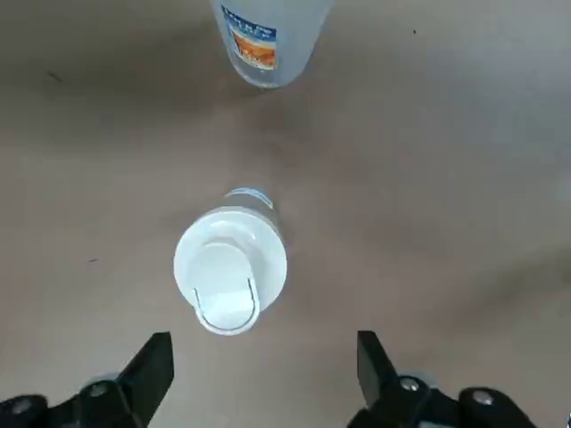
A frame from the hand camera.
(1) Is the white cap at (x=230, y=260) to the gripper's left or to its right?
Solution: Left
